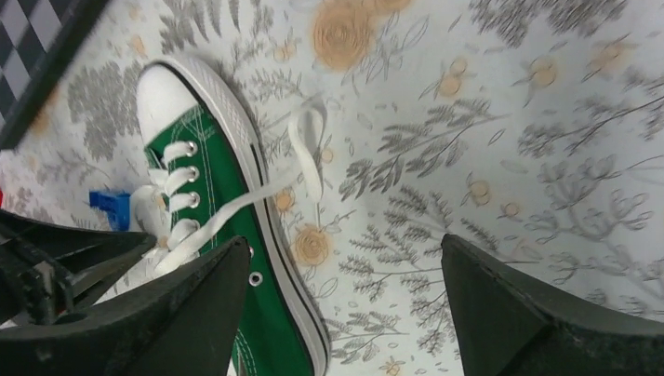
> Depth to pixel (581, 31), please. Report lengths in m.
0.19 metres
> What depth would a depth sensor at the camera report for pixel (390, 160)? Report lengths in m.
0.25 metres
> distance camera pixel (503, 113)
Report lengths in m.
0.21 metres
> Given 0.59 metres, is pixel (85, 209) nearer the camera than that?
yes
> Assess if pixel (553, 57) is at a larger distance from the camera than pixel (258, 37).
no
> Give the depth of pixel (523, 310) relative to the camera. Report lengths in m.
0.08 metres
